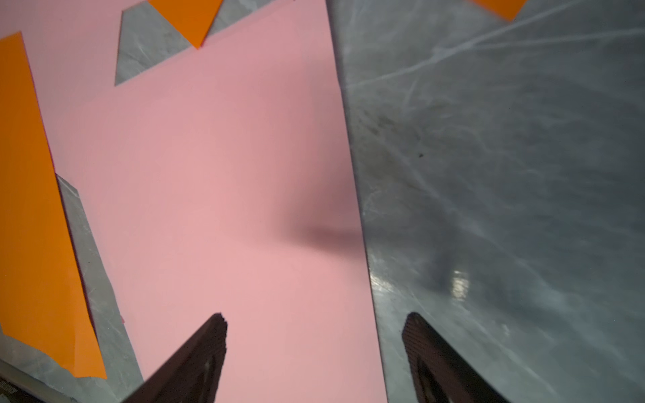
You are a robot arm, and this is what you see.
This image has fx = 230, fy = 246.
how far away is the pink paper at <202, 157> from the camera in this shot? 14.2 cm
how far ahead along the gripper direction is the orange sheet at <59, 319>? 9.3 cm
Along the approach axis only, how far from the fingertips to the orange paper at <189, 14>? 9.3 cm
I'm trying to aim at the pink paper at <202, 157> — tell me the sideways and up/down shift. Left: 7.2 cm, up: 4.5 cm
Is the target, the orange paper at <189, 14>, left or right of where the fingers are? Left
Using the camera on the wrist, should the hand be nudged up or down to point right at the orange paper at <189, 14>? Up
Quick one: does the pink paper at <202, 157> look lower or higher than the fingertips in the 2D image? Higher
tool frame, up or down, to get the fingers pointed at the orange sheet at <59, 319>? Down
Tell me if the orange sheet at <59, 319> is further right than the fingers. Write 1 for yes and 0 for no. 0
